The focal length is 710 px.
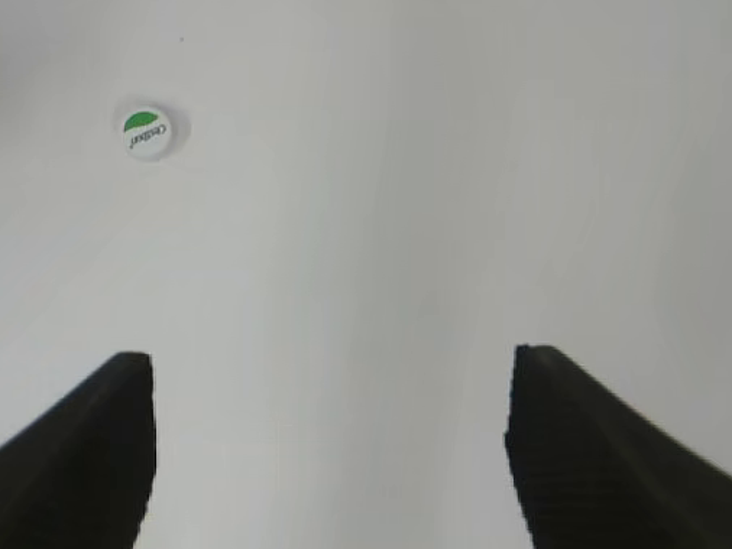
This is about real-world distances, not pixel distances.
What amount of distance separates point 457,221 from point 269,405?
0.155m

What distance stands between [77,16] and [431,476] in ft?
1.115

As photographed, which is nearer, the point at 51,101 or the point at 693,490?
the point at 693,490

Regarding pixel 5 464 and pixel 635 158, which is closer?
pixel 5 464

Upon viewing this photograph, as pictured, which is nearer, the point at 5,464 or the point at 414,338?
the point at 5,464

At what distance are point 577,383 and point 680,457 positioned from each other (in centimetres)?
1.9

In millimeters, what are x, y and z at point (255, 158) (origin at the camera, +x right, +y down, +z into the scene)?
(-66, -69, 419)

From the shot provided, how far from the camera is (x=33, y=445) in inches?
3.41

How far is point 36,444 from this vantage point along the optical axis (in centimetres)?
8.7

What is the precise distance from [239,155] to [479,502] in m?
0.245

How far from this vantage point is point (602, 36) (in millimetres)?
455

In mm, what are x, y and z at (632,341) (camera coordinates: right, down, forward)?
(160, 40, 435)

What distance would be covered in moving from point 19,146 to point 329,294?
0.646ft

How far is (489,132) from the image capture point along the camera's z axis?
43.9cm

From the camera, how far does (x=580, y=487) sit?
95 millimetres

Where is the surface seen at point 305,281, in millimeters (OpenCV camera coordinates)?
(-35, 4, 415)

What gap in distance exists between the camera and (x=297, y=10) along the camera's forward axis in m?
0.432

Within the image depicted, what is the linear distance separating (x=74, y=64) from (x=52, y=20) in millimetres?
29

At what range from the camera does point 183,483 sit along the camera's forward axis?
394mm

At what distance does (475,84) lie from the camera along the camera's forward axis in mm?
441

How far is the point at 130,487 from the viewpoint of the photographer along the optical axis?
4.16 inches
